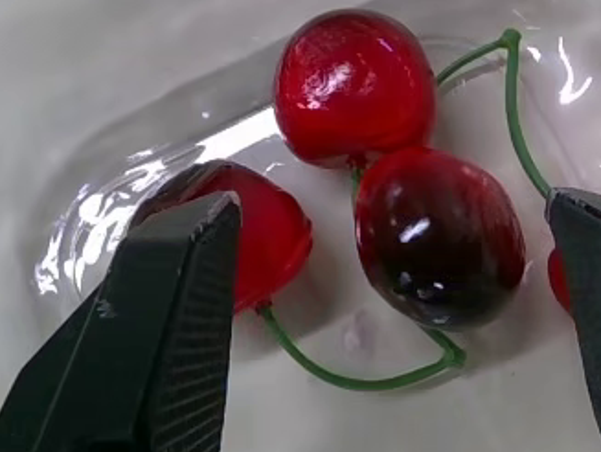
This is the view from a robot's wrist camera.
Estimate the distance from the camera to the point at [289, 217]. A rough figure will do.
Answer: Approx. 131 millimeters.
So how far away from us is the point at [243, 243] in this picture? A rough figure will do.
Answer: Approx. 127 millimeters.
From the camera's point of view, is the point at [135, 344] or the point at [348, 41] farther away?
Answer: The point at [348, 41].
